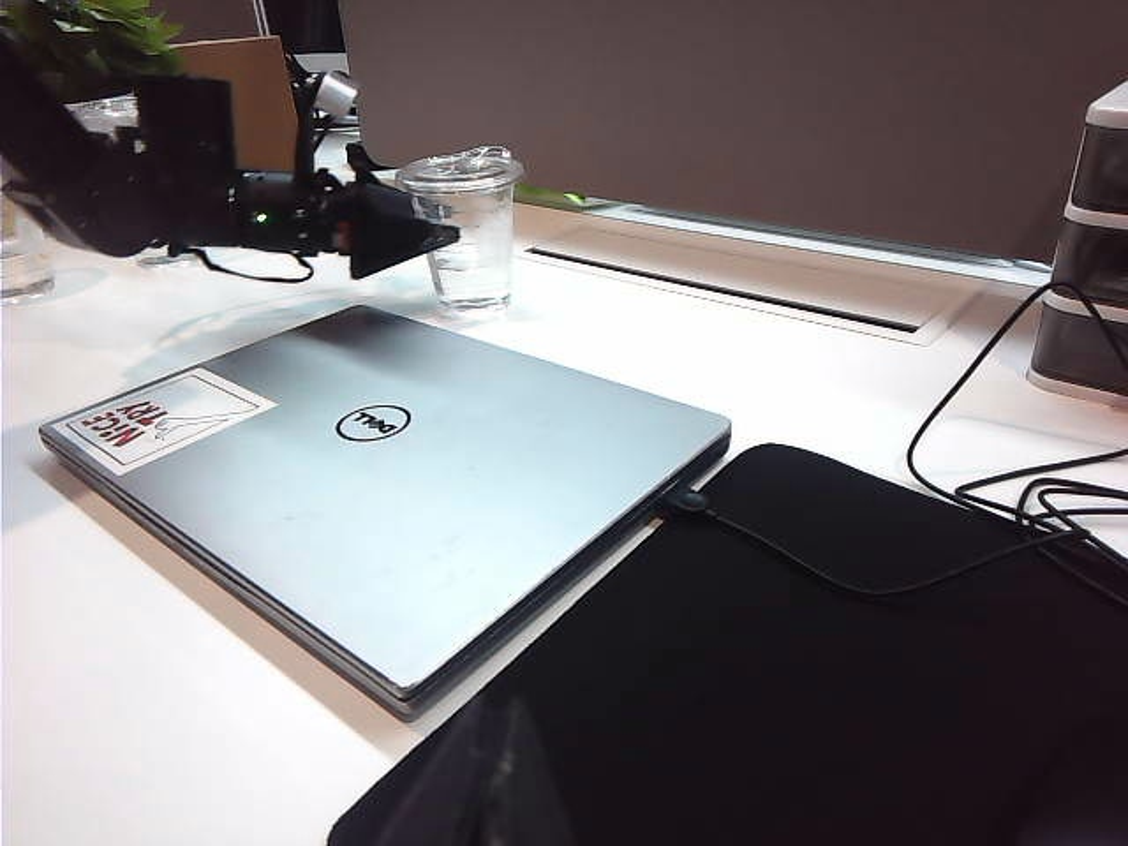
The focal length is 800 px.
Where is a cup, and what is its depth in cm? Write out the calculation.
Position in the image: (469, 237)
Opposite edges: (460, 152), (460, 311)
Size in pixels = 311 − 152 = 159 px
Real size ≈ 11.8 cm
Distance from the camera = focal length × real size / size in pixels = 800 × 11.8 / 159 = 59.4 cm
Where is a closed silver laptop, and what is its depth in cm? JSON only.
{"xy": [390, 476], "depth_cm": 39.0}
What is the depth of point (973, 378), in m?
0.490
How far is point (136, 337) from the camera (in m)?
0.623
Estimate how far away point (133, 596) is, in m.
0.351
